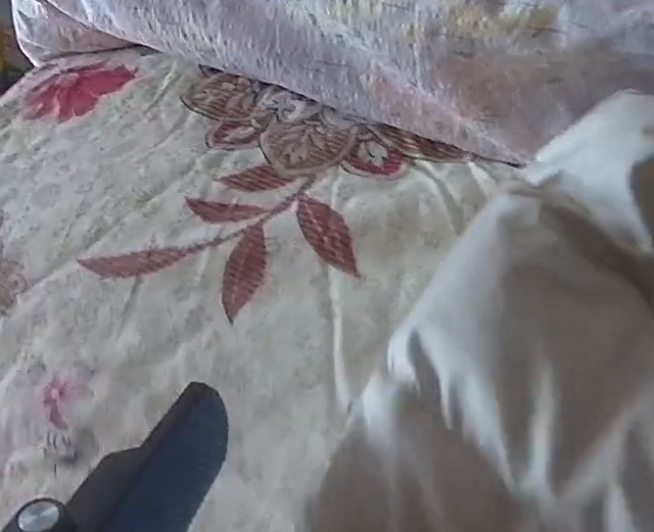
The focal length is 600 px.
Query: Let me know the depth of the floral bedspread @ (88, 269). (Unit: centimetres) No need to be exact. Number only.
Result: 22
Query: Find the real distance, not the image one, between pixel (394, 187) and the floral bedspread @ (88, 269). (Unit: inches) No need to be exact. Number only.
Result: 5
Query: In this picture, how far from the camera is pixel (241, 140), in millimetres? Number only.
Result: 256
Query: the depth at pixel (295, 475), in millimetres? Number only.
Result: 165
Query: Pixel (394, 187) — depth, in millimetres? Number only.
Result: 222
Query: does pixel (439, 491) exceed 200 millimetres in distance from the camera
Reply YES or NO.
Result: NO
